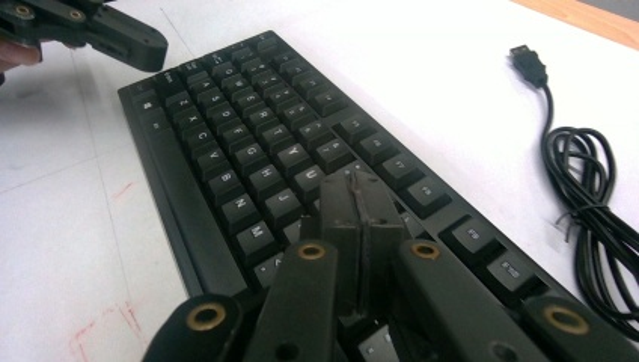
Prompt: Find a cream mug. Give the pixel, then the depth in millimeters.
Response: I don't see a cream mug.

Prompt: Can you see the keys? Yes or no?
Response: yes

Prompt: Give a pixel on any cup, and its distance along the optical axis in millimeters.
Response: I can't see the cup here.

